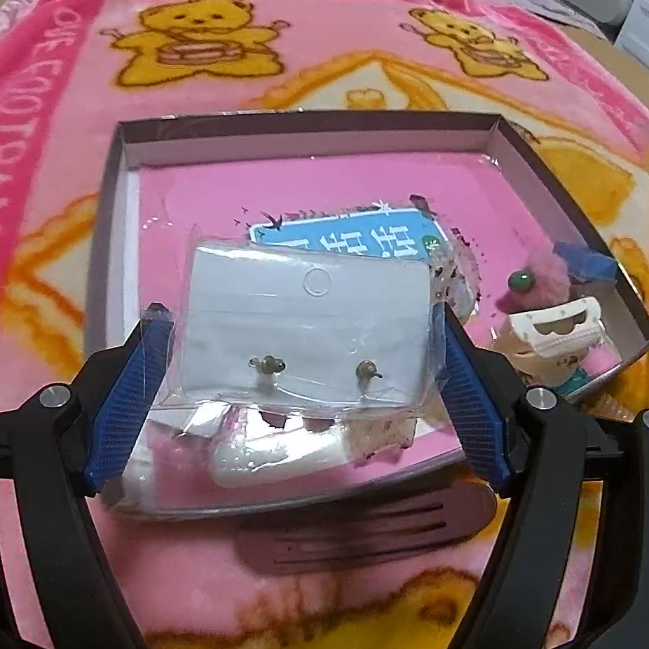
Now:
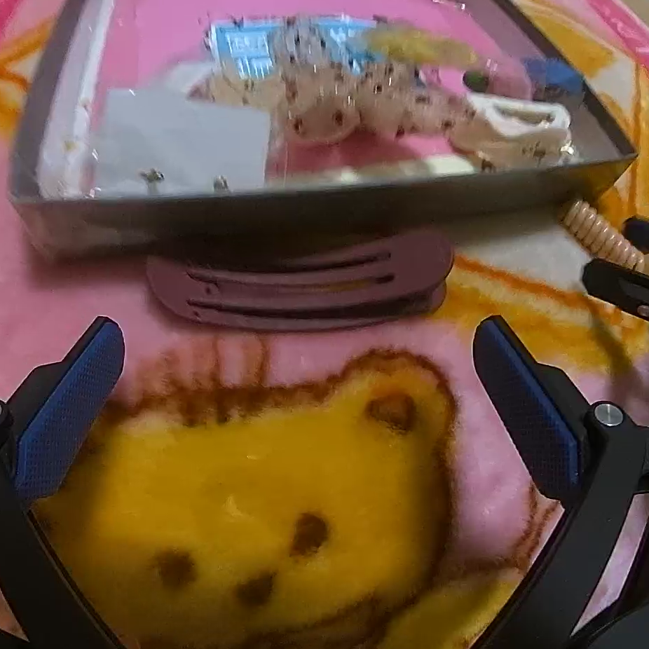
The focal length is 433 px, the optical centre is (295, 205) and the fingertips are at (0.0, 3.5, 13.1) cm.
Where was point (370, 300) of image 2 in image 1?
[425, 543]
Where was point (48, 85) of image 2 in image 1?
[100, 315]
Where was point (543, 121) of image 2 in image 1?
[577, 324]
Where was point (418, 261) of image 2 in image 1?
[465, 510]
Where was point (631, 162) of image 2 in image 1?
out of view
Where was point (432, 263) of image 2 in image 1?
[477, 514]
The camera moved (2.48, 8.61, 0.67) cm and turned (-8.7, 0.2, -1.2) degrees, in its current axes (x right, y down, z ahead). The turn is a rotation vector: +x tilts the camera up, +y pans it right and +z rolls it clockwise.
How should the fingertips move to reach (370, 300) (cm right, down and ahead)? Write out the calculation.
Match in image 1: (425, 543)
Lens distortion: too large to triangulate
Depth ≈ 14.8 cm
Right of the camera = (x - centre x) × depth / focal length = (370 - 295) × 14.8 / 433 = 2.6 cm
Down from the camera = (y - centre y) × depth / focal length = (300 - 205) × 14.8 / 433 = 3.2 cm
From the fingertips = (right, down, depth) - fingertips = (2.6, 3.2, 14.8) - (0.0, 3.5, 13.1) = (2.6, -0.3, 1.7) cm
Between the fingers? no
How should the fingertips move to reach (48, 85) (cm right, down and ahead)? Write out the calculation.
Match in image 1: (100, 315)
Lens distortion: too large to triangulate
Depth ≈ 16.6 cm
Right of the camera ≈ -11.1 cm
Down from the camera ≈ -5.3 cm
From the fingertips = (right, down, depth) - fingertips = (-11.1, -5.3, 16.6) - (0.0, 3.5, 13.1) = (-11.1, -8.8, 3.5) cm
Between the fingers? no
